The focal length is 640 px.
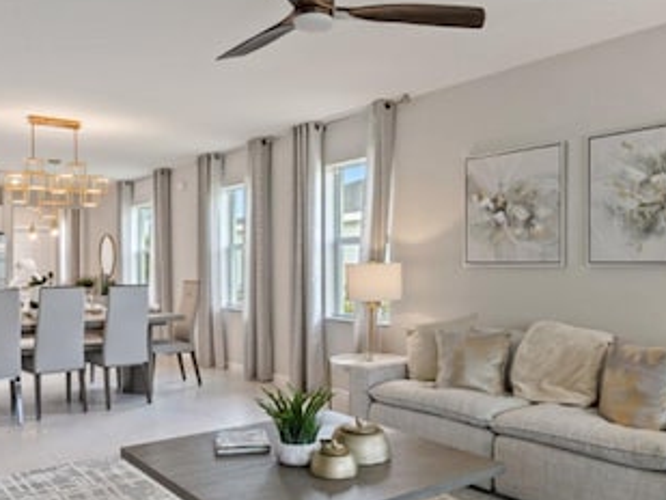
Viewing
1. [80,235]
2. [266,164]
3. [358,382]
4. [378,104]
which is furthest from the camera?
[80,235]

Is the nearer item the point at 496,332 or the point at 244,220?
the point at 496,332

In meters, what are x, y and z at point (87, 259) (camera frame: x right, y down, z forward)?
(-4.18, 0.18, 10.69)

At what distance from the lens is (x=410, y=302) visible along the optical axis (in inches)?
200

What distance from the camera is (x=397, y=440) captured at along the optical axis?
2.77 meters

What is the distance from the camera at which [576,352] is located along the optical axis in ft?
11.7

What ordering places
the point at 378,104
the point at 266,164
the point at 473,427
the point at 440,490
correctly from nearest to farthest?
1. the point at 440,490
2. the point at 473,427
3. the point at 378,104
4. the point at 266,164

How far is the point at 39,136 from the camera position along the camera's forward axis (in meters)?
6.38

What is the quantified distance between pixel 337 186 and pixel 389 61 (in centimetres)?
185

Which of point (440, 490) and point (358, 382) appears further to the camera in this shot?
point (358, 382)

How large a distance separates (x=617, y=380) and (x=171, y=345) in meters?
4.15

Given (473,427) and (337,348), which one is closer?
(473,427)

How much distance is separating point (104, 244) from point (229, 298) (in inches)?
149

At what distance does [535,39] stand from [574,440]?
229 cm

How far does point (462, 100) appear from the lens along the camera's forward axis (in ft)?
15.5

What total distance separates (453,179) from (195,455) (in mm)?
2984

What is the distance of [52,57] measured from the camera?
13.1 ft

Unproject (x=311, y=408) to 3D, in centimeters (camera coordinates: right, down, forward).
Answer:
(-9, 64, 251)

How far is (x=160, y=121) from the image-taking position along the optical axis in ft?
19.0

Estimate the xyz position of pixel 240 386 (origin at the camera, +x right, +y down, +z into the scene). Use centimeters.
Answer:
(-93, 137, 624)

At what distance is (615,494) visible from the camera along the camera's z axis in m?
2.77

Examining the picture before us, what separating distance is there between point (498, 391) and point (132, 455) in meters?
2.18

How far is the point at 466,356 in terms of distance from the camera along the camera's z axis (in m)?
3.87
